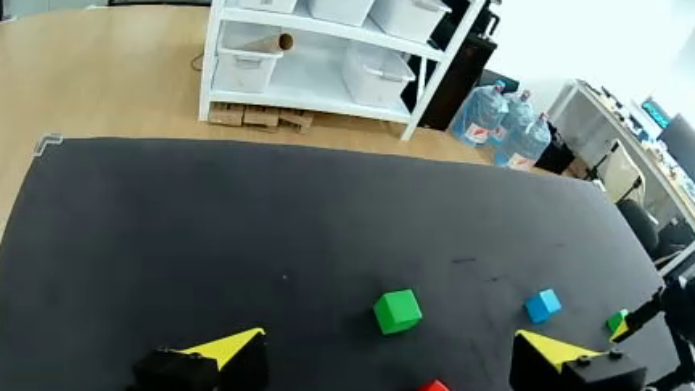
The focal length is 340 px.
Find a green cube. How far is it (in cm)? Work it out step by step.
Location: (396, 309)
Opposite edges: (376, 318), (418, 304)
Apparent span = sqrt((418 - 376)^2 + (318 - 304)^2) = 44 px
True span: about 4.0 cm
Distance = focal length * true span / apparent span = 340 * 4.0 / 44 = 30.9 cm
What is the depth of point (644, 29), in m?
2.069
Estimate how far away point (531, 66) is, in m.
2.290
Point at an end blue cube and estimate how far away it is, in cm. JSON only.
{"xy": [542, 304], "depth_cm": 37.6}
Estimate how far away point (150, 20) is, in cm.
182.4
